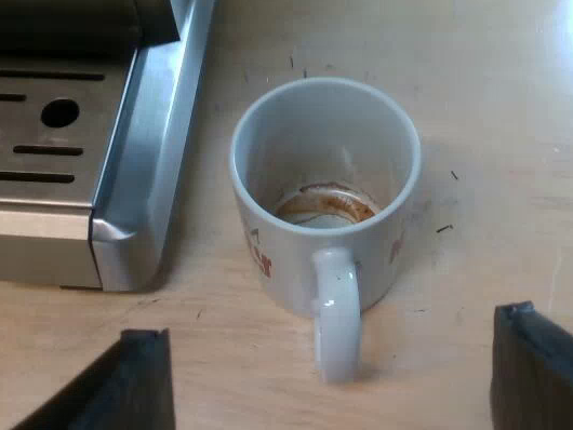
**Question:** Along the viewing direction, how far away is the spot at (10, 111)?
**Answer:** 34.7 centimeters.

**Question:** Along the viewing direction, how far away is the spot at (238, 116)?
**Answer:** 41.2 centimeters.

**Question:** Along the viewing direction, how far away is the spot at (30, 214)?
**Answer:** 31.6 centimeters.

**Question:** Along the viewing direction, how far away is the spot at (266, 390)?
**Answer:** 32.6 centimeters.

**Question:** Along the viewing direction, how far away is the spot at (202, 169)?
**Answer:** 39.3 centimeters.

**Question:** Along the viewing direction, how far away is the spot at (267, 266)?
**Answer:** 30.7 centimeters.

